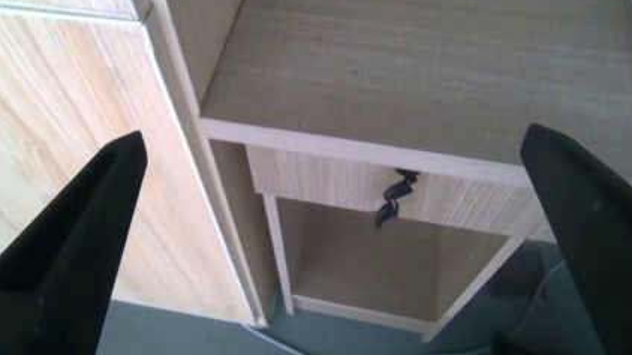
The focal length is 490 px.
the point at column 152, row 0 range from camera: 30.0 cm
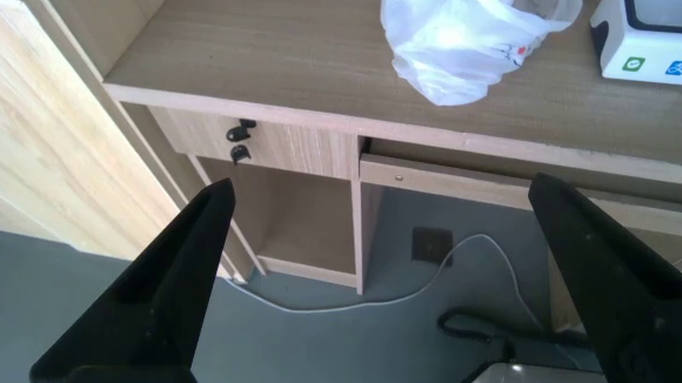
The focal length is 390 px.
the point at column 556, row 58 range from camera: 48.7 cm
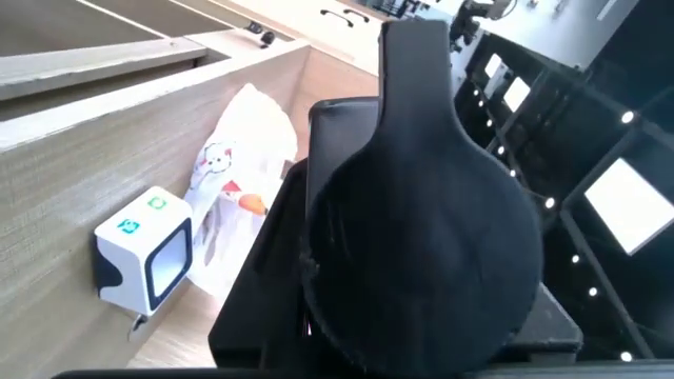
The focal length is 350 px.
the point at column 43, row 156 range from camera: 25.8 cm
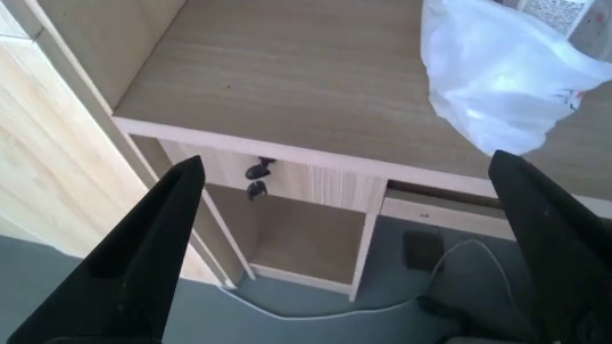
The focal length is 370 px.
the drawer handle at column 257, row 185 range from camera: 46.5 cm
